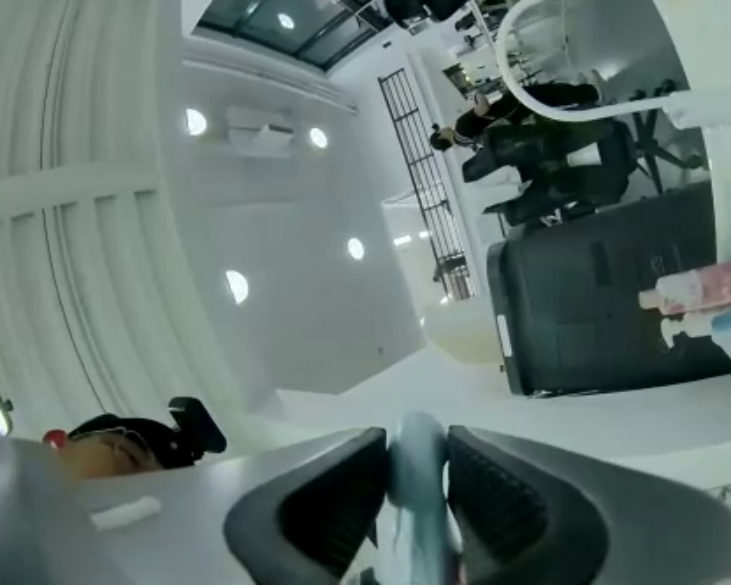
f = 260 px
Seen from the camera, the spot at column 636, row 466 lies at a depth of 0.31 m.
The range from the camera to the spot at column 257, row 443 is 1.41 m.
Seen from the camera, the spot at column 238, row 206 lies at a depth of 4.51 m.
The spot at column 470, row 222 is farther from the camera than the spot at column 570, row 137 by 4.49 m.
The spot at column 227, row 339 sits 1.40 m from the camera.
